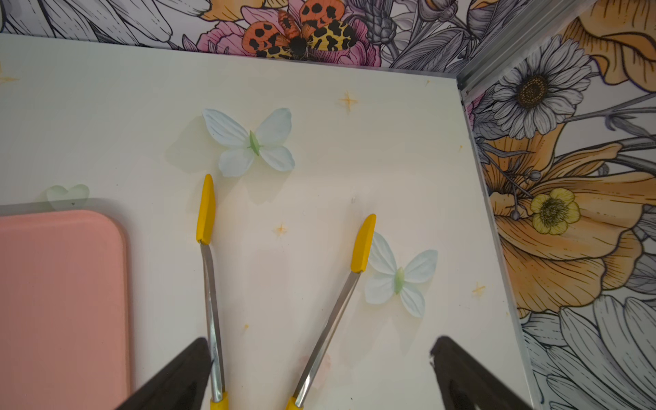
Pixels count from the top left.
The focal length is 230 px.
Prompt: how far is the pink tray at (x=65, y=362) away from the gripper tips
Roughly is fine.
Response: ~25 cm

